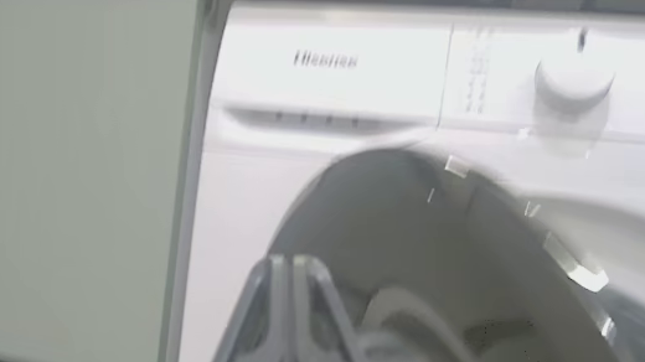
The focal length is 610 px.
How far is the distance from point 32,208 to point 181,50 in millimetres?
227

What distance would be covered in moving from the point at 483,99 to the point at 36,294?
0.478 metres

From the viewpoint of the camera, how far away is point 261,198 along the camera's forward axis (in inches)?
21.66

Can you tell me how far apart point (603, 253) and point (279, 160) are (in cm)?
28.2

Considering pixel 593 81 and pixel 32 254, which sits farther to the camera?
pixel 32 254

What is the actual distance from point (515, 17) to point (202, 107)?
29.2 cm

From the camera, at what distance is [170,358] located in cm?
57.8

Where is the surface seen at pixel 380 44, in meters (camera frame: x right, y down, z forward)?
(0.050, -0.119, 0.545)

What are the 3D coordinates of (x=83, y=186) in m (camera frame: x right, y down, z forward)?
(-0.238, 0.005, 0.602)

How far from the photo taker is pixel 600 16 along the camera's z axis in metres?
0.512

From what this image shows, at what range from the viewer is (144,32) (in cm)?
59.5

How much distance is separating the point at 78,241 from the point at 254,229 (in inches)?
7.59

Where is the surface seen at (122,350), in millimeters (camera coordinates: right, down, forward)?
(-199, 168, 586)

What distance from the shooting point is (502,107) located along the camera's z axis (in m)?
0.509

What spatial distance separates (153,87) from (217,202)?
131 mm

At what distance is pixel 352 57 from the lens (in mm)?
549

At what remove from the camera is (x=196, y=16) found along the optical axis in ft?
1.919

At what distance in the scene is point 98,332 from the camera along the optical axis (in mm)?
594

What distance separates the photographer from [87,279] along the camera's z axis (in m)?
0.599
